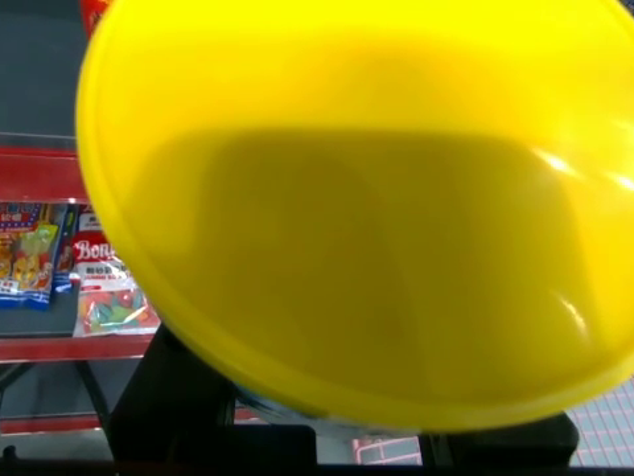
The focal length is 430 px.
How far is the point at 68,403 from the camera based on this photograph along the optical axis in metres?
0.92

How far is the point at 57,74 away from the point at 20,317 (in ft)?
1.45

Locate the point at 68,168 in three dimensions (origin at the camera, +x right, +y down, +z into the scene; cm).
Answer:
(-17.8, -4.9, 29.6)

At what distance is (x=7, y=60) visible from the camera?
0.32 metres

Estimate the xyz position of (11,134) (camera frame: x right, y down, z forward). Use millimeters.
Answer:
(-214, -73, 287)

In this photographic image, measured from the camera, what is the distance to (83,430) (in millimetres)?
955

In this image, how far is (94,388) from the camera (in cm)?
94.1

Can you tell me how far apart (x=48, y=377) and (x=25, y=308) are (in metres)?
0.42

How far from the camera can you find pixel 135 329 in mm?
646

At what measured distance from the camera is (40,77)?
12.60 inches

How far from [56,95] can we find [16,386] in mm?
875

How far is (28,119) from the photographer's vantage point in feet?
0.97

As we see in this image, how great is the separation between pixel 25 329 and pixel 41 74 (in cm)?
44.1

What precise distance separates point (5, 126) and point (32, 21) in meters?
0.13

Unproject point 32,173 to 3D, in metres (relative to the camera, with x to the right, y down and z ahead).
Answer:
(-0.201, -0.045, 0.291)

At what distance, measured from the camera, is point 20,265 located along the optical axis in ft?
2.04

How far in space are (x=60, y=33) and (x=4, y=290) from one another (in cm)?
42.5

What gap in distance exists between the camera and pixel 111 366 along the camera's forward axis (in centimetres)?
97.8
